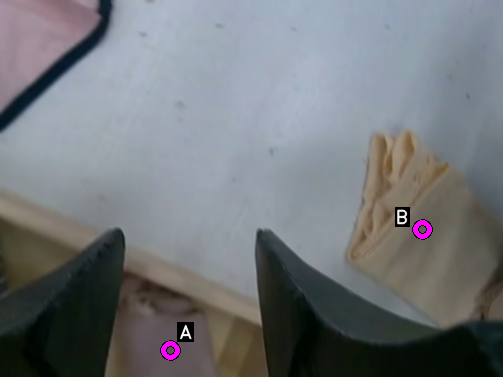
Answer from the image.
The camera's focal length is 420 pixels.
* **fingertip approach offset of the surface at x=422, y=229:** 3.4in
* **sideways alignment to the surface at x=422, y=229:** right by 6.3in
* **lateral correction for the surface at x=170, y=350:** left
